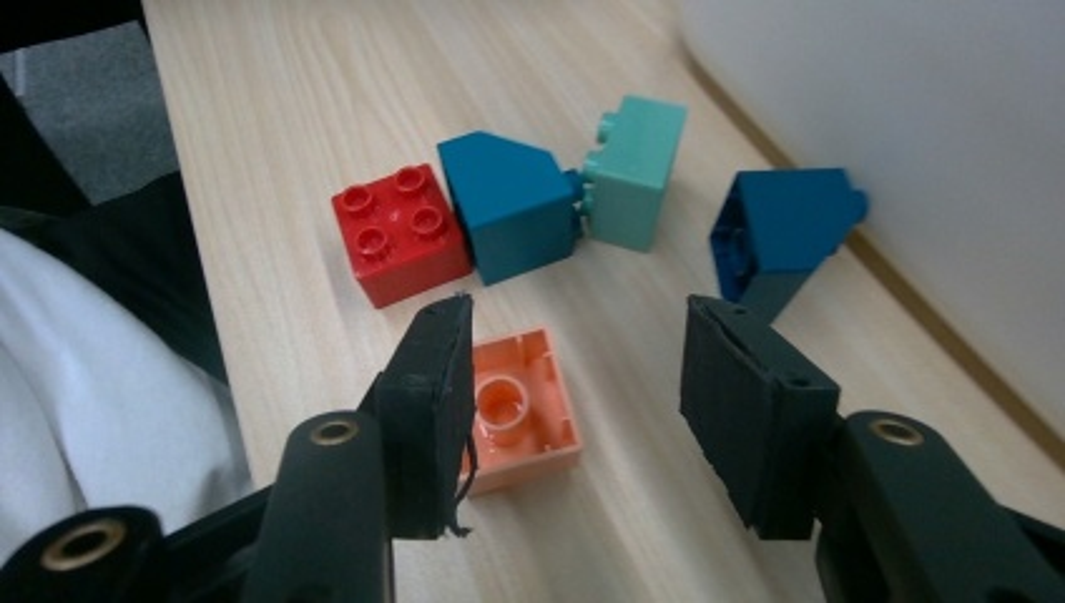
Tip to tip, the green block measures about 43 millimetres.
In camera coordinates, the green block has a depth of 146 millimetres.
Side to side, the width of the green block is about 23 millimetres.
